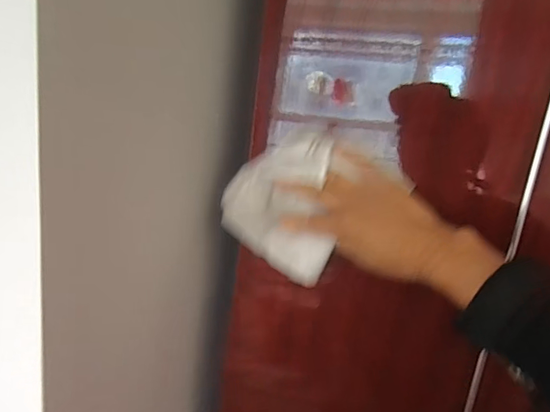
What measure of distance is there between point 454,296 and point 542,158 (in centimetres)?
16.4

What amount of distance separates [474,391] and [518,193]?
21.1 cm

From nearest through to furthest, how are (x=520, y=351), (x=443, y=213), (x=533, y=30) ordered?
(x=520, y=351)
(x=533, y=30)
(x=443, y=213)

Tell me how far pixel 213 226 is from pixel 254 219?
0.203 ft

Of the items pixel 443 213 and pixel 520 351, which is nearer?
pixel 520 351

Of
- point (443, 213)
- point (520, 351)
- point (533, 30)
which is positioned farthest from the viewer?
point (443, 213)

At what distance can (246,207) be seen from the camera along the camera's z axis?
17.06 inches

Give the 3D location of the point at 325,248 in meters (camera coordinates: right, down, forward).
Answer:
(0.049, 0.041, 0.412)

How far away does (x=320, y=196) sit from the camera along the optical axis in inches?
15.91

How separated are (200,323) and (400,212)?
28.3 centimetres

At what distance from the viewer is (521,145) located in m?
0.380

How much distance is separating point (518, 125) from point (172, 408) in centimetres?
47.4

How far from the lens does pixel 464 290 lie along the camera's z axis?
308 mm

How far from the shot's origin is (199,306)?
50.2 cm

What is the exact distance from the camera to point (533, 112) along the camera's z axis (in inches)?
14.59

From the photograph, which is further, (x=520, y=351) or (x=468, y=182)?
(x=468, y=182)

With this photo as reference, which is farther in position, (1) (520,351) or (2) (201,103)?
(2) (201,103)

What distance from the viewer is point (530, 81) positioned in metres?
0.367

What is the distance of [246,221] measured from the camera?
0.436m

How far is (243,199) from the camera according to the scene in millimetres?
432

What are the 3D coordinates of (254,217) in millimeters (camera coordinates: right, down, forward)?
(-21, 12, 436)

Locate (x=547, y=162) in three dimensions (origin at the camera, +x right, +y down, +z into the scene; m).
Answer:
(0.242, -0.039, 0.373)
